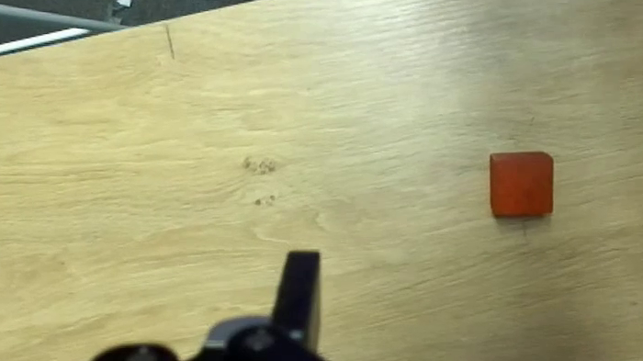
grip width for the orange cube: 4.4 centimeters
